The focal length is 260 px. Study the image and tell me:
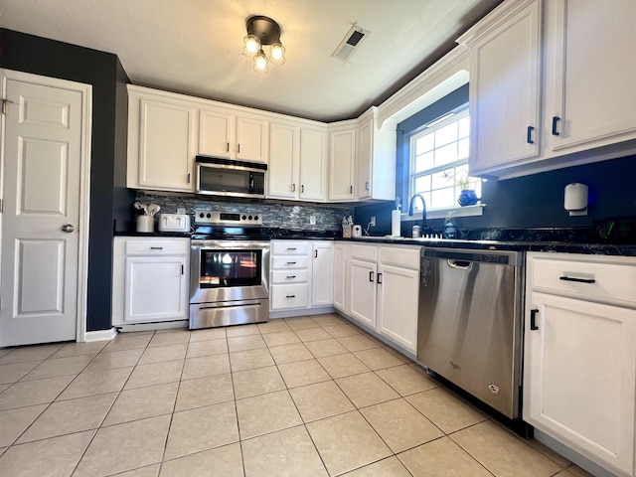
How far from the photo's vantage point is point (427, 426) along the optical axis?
1294 mm

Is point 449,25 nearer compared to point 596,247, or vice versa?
point 596,247

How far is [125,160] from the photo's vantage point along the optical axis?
259cm

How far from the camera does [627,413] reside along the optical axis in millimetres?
903

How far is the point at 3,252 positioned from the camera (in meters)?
2.03

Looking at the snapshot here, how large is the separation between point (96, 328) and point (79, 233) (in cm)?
81

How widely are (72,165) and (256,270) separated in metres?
1.79

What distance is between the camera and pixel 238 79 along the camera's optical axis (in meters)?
2.61

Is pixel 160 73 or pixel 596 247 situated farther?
pixel 160 73

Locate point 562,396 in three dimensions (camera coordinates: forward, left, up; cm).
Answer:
(108, -100, -64)

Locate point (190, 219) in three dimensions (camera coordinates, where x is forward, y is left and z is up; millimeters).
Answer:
(3045, 1471, 223)

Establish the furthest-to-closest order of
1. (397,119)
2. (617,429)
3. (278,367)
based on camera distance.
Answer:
1. (397,119)
2. (278,367)
3. (617,429)

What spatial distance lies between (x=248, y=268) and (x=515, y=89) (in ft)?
8.42

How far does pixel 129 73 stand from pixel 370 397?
3.47 metres

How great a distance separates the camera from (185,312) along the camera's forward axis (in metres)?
2.55

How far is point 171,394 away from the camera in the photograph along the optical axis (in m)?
1.51

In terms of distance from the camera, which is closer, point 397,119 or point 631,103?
point 631,103

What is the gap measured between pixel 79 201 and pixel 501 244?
302 cm

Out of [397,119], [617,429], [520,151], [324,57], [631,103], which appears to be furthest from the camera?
[397,119]

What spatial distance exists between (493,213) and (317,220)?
85.6 inches

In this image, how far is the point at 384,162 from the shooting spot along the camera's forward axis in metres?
3.02

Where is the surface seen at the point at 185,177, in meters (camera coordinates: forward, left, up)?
(2.80, 1.41, 0.65)

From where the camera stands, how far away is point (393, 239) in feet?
6.83
